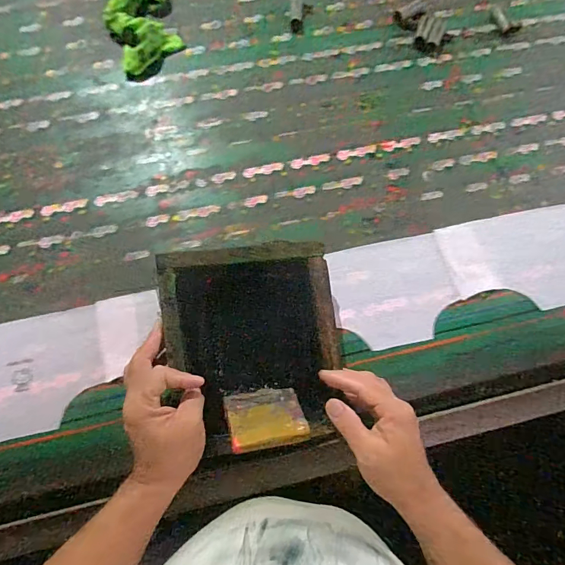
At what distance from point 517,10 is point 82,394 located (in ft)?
3.31

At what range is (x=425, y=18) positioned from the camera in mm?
757

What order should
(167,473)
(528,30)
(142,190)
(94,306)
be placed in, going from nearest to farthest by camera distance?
(167,473) < (94,306) < (142,190) < (528,30)

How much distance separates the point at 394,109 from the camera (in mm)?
692

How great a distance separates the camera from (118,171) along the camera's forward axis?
611mm

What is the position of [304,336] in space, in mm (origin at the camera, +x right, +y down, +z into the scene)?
(27, 70, 500)

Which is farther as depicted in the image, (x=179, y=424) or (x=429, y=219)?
(x=429, y=219)

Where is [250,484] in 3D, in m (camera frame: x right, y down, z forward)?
(-0.037, 0.233, 0.442)

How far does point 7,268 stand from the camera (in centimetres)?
54.8

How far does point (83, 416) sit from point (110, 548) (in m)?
0.18

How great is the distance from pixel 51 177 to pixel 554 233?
0.77m

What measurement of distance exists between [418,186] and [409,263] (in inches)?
5.34

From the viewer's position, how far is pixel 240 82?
69.3 cm

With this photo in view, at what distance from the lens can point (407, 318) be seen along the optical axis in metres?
0.56

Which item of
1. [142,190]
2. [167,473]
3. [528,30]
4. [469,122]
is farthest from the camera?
[528,30]

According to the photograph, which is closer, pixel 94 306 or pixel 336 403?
pixel 336 403

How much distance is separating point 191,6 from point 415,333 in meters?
0.69

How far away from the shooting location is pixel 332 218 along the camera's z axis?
0.61 meters

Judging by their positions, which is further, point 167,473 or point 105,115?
point 105,115

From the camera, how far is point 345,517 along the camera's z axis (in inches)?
16.36

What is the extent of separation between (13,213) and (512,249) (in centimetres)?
74.4

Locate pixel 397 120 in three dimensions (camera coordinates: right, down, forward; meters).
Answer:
(0.188, -0.263, 0.683)

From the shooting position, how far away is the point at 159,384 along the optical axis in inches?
15.60
